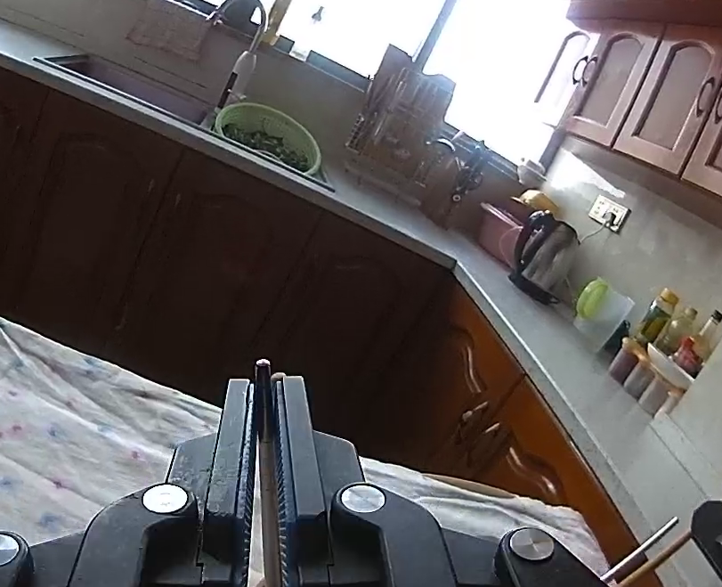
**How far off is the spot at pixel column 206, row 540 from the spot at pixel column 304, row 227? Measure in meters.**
That's roughly 1.217 meters.

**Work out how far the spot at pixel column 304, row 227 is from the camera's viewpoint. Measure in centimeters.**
Roughly 127.3 centimeters from the viewpoint.

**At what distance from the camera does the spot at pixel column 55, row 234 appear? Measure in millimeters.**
Approximately 1176 millimeters.

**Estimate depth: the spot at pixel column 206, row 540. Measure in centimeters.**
Close to 7.7 centimeters.

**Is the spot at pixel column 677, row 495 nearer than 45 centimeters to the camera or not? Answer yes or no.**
no

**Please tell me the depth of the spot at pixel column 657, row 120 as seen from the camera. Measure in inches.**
The camera is 48.1 inches from the spot at pixel column 657, row 120.

